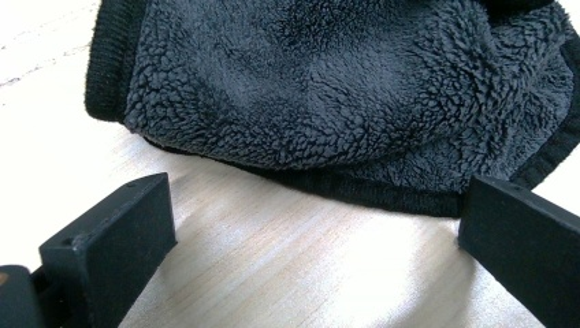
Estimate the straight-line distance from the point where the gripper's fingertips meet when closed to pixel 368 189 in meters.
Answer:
0.020

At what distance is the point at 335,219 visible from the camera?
102 mm

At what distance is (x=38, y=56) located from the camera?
135 mm

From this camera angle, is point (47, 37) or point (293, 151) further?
point (47, 37)

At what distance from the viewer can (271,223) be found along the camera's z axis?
0.332 ft

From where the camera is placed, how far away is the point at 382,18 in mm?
85

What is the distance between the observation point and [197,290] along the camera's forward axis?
0.091m

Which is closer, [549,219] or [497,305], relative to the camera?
[549,219]

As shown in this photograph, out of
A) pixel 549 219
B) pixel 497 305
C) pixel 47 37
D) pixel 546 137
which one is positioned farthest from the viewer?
pixel 47 37

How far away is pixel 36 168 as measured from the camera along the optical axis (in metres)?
0.109

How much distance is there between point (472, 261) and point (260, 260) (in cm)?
6.8

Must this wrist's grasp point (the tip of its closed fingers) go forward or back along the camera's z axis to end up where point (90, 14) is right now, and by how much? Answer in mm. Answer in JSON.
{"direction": "forward", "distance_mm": 35}

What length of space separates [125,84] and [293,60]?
1.78 inches

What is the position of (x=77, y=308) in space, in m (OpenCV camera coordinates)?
(-0.039, 0.027, 0.055)

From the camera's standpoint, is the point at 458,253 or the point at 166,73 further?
the point at 458,253

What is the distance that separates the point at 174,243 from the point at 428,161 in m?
0.089

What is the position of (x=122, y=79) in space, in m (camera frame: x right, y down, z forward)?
(-0.041, -0.021, 0.072)

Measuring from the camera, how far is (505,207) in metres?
0.071

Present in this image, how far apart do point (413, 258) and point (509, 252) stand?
0.030 metres

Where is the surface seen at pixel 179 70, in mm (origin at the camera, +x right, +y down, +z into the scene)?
(-28, -24, 76)

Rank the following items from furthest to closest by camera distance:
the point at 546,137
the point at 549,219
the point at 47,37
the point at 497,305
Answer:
1. the point at 47,37
2. the point at 546,137
3. the point at 497,305
4. the point at 549,219

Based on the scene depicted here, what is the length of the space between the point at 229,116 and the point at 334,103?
0.097ft

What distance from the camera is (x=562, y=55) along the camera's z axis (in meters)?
0.119

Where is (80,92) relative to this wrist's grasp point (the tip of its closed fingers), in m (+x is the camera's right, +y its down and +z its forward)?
(-0.099, -0.038, 0.012)

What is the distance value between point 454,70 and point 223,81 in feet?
0.218

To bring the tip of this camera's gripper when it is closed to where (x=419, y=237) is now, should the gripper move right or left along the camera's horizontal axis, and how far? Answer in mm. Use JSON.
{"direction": "right", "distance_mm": 34}

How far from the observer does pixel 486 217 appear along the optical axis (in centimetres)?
7.7
